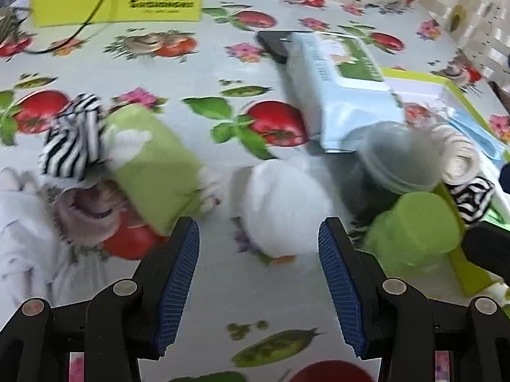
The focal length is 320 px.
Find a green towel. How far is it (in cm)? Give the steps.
Pixel: (146, 157)
Edges: (121, 188), (182, 143)
Apparent size = sqrt((182 - 121)**2 + (188 - 143)**2) = 76 px
Physical size ~ 5.6 cm
Depth = focal length * physical size / apparent size = 320 * 5.6 / 76 = 23.6 cm
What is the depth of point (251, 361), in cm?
16.1
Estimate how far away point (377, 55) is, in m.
0.482
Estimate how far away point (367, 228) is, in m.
0.244
